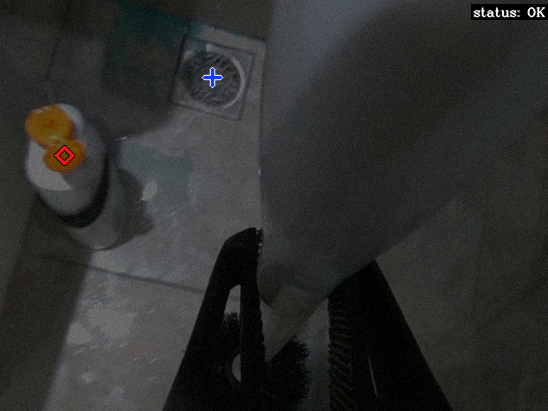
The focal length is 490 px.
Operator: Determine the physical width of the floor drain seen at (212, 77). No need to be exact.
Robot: 0.10m
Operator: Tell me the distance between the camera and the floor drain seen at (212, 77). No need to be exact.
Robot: 0.66m
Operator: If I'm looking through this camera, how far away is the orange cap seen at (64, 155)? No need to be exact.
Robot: 0.35m
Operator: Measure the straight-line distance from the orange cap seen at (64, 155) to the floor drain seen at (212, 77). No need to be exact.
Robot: 0.37m
